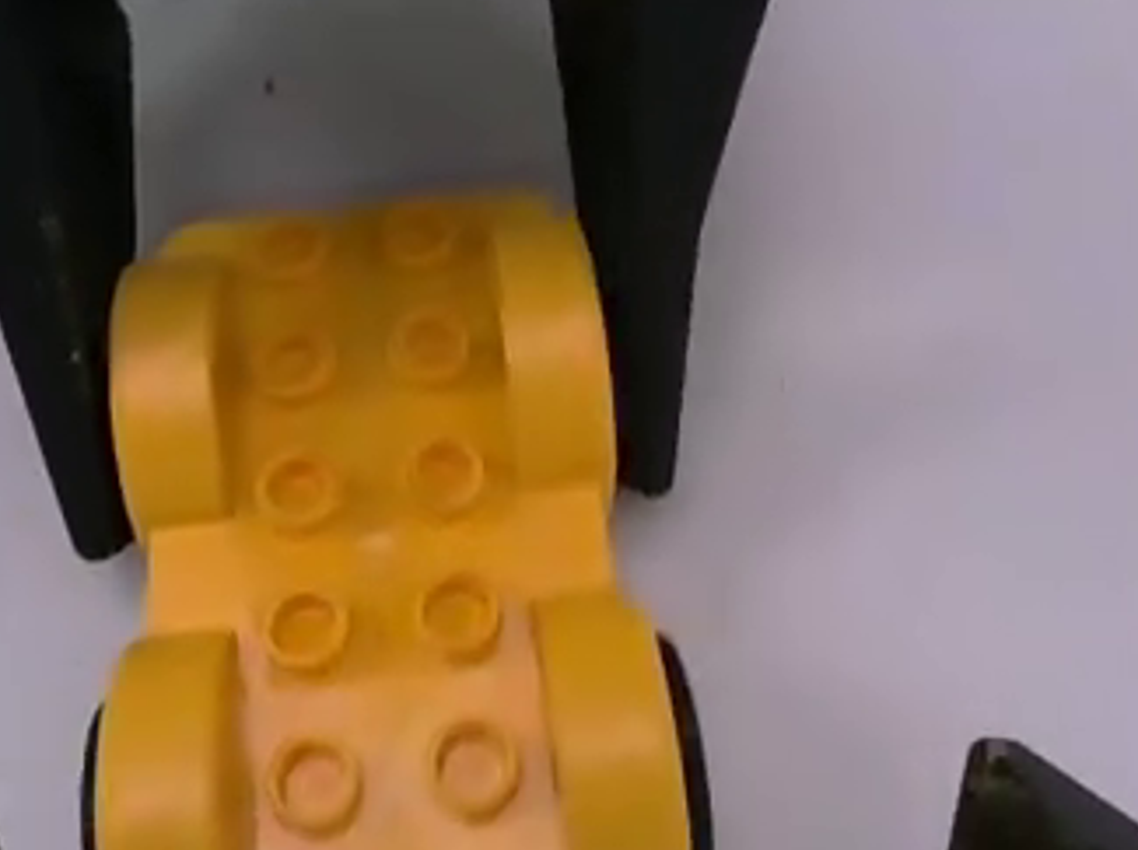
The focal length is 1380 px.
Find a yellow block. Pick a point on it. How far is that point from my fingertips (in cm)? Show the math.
Where the fingertips would meet: pixel (469, 826), depth ≈ 9.5 cm
Yellow block: pixel (397, 806), depth ≈ 13.3 cm
Ahead = object depth - fingertip depth = 13.3 - 9.5 = 3.8 cm
Right of the fingertips ≈ -0.7 cm
Down from the fingertips ≈ 1.2 cm
Total distance = √(ahead² + right² + down²) = √(3.8² + (-0.7)² + 1.2²) = 4.0 cm
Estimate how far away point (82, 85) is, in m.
0.16
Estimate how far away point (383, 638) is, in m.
0.14
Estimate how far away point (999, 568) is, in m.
0.17
